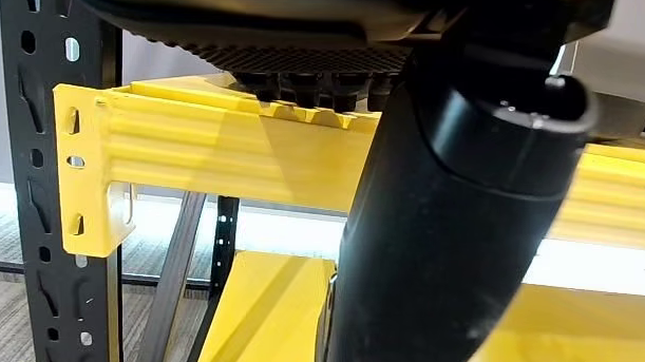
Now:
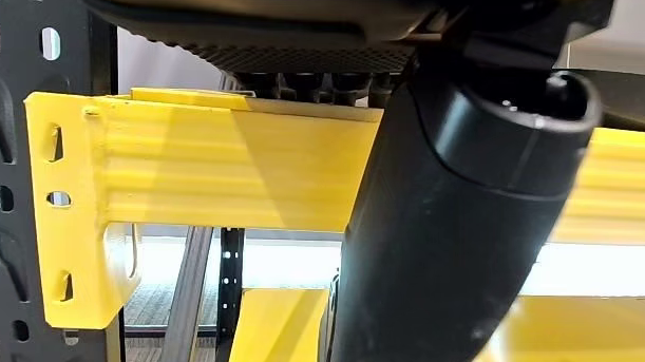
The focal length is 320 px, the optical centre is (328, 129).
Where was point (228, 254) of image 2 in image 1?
[224, 219]
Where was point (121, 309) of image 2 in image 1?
[119, 247]
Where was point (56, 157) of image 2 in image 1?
[74, 131]
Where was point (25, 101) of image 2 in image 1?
[53, 90]
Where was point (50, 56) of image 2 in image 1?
[71, 58]
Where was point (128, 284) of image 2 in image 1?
[125, 228]
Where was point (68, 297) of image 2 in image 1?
[80, 232]
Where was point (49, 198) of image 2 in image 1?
[68, 160]
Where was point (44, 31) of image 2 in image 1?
[67, 40]
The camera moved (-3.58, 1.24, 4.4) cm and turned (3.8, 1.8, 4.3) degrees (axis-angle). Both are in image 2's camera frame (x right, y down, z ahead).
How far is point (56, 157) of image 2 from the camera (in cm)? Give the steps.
Same point in image 1: (74, 131)
Lens distortion: small
Without the rotation = (74, 131) rotated by (-3.8, -1.8, -4.3) degrees = (58, 173)
Parallax in y = 173 - 157 = 16 px
Pixels from centre = 173 - 129 = 44 px
Depth = (focal length * move down - pixels from centre * move ahead) / parallax = (320 * 1.24 - 44 * 4.4) / 16 = (396.8 - 193.6) / 16 = 203.2 / 16 = 12.7 cm
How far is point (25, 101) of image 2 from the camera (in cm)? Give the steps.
Same point in image 1: (53, 90)
Lens distortion: small
Without the rotation = (53, 90) rotated by (-3.8, -1.8, -4.3) degrees = (35, 132)
Parallax in y = 132 - 101 = 31 px
Pixels from centre = 132 - 129 = 3 px
Depth = (focal length * move down - pixels from centre * move ahead) / parallax = (320 * 1.24 - 3 * 4.4) / 31 = (396.8 - 13.2) / 31 = 383.6 / 31 = 12.4 cm
